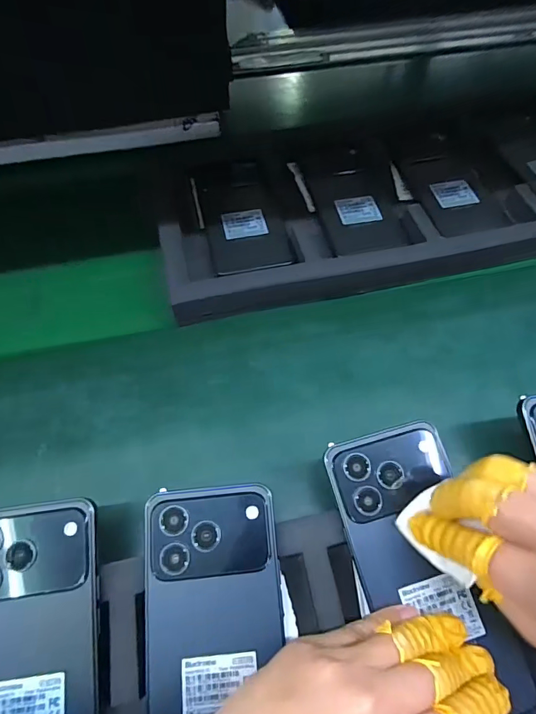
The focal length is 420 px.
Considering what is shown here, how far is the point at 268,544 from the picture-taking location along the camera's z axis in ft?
0.815

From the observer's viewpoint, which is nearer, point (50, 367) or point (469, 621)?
point (469, 621)

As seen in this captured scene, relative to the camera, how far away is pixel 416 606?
0.790 ft

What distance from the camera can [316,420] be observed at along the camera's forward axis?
0.326 meters

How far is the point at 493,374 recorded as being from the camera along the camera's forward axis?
34.4cm

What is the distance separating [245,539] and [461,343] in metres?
0.239

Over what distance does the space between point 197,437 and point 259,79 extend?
1.560 ft

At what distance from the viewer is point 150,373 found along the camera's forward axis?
355mm

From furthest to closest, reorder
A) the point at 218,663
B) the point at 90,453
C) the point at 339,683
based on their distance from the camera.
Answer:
1. the point at 90,453
2. the point at 218,663
3. the point at 339,683

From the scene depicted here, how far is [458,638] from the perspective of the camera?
22.6 centimetres

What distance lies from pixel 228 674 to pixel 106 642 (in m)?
0.070

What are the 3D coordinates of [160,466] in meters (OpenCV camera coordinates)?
(-0.079, 0.081, 0.312)

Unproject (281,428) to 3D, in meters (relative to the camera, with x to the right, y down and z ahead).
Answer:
(0.011, 0.055, 0.326)

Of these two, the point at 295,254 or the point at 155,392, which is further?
the point at 295,254

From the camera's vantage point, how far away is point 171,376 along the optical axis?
35.3cm

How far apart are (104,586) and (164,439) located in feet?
0.355

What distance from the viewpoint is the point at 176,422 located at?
1.098ft

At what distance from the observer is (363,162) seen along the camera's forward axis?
0.467 metres

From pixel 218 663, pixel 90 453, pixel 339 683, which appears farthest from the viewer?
pixel 90 453

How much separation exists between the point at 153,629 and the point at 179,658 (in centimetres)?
2.1

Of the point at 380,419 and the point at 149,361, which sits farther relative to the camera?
the point at 149,361

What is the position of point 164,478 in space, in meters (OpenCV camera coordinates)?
(-0.075, 0.088, 0.305)

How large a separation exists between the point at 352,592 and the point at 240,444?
12.3 cm
